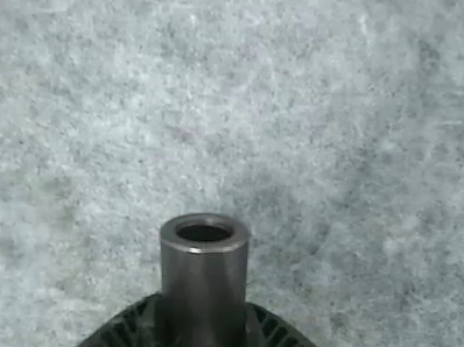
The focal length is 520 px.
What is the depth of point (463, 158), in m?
0.152
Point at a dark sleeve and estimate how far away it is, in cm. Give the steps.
Position in the image: (201, 283)
Endpoints: (164, 301), (245, 301)
Size in pixels = 245 - 164 = 81 px
Real size ≈ 1.8 cm
Distance from the camera = focal length × real size / size in pixels = 520 × 1.8 / 81 = 11.6 cm
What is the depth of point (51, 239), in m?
0.141
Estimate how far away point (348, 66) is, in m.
0.151
